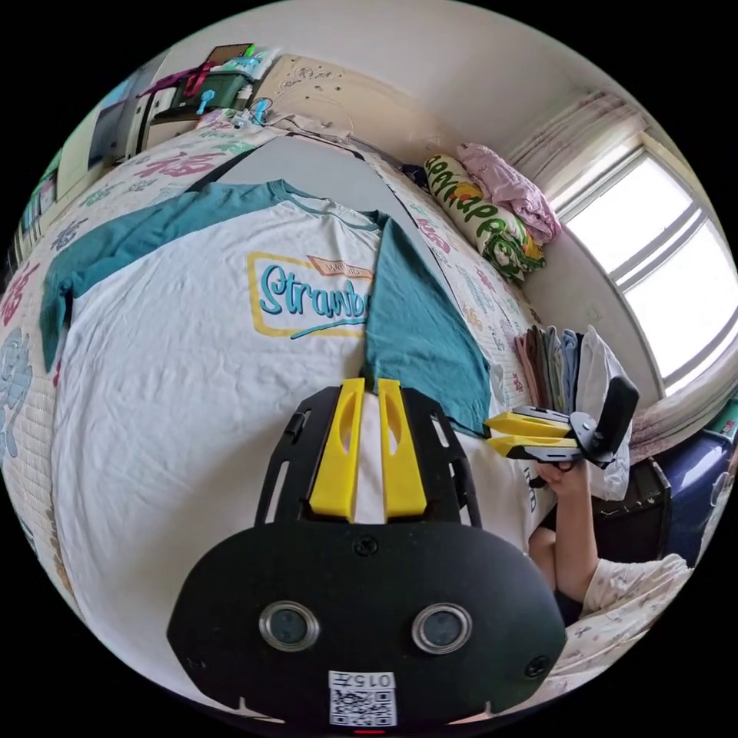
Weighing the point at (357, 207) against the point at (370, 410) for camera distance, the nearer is the point at (370, 410).
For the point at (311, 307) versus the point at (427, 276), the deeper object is the point at (427, 276).
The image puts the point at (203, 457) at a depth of 16.6 centimeters.
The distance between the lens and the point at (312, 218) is 40.4 centimeters.
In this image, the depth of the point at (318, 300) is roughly 32.0 centimeters.
